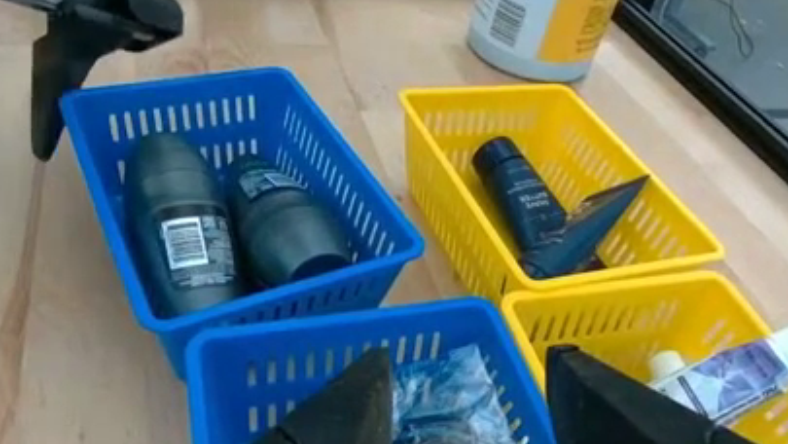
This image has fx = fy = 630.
Question: How far does the hand need to go straight ahead to be even with the dark bottle at 294,240 in metres? Number only.
Answer: 0.158

Question: How far is the yellow tray at 683,312 from where the picture was taken in metres? Number only.
Answer: 0.285

Question: How far do I shift left or right to line up with the yellow tray at 683,312 in metres?
Answer: right 0.113

Question: The gripper must shift which way to line up with the dark bottle at 294,240, left or right?
Answer: left

